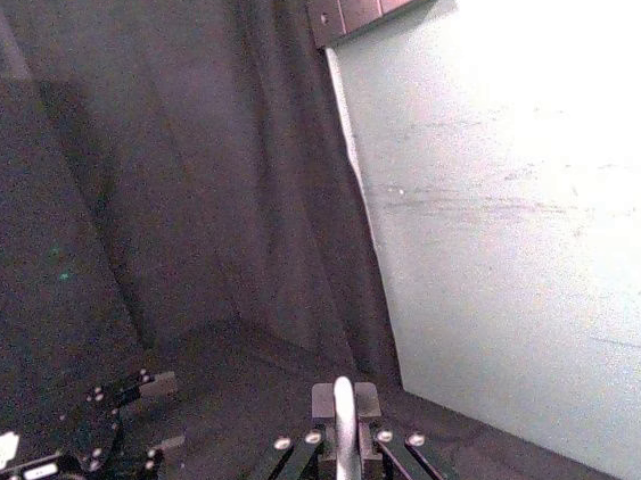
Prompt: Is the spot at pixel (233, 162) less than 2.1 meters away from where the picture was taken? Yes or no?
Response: yes

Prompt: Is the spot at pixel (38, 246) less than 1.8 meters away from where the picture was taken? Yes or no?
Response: yes

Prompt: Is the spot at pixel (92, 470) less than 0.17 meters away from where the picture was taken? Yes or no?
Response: no

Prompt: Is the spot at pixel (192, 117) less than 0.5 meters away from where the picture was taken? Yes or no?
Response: no

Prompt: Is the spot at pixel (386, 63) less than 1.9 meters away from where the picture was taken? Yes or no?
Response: yes

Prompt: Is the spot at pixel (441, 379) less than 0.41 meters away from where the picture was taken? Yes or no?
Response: no

